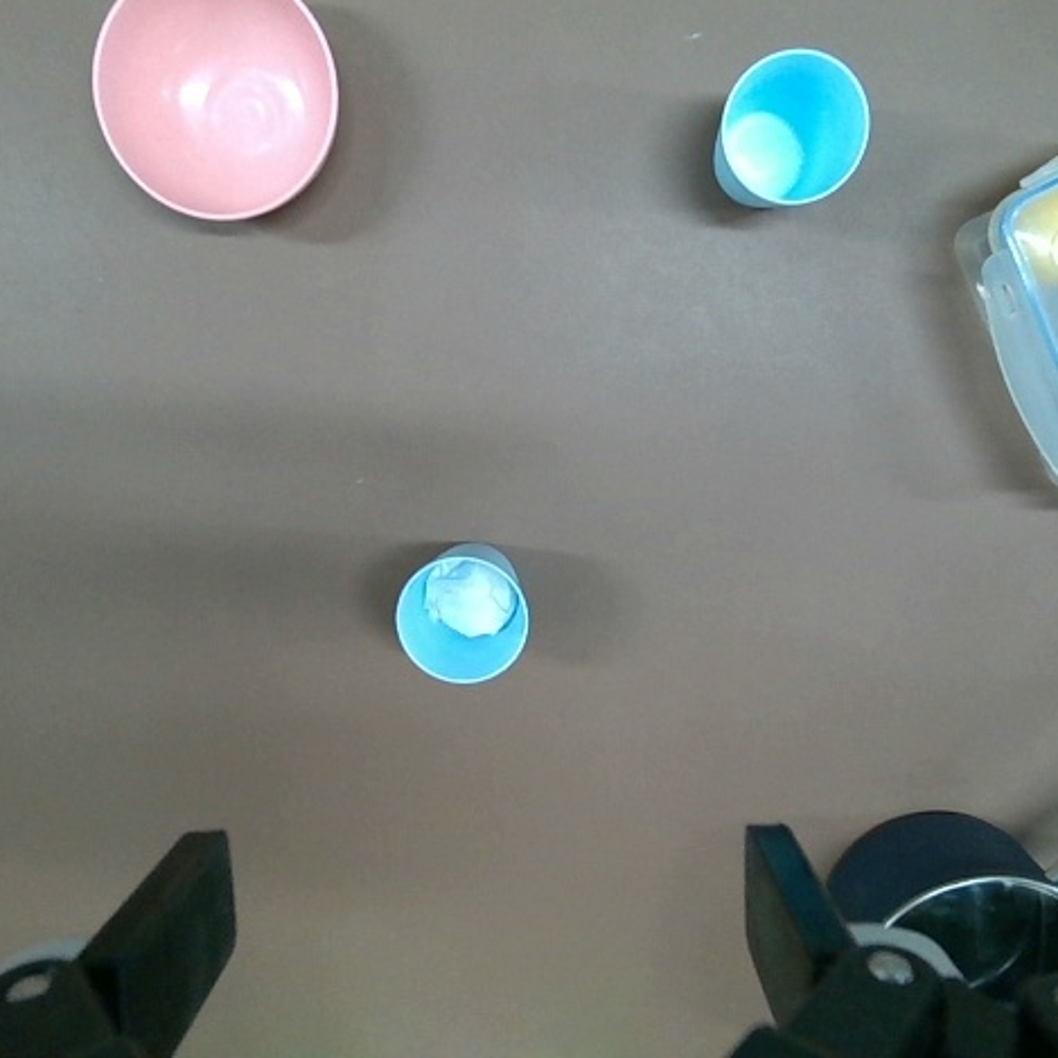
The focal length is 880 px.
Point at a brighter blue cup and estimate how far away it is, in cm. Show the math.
Position in the image: (792, 143)
Edges: (792, 50), (792, 204)
Size in the image = 204 − 50 = 154 px
True size ≈ 8.3 cm
Depth = focal length × true size ÷ size in the image = 880 × 8.3 ÷ 154 = 47.4 cm
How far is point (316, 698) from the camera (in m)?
0.599
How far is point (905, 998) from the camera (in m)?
0.098
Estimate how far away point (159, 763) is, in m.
0.609
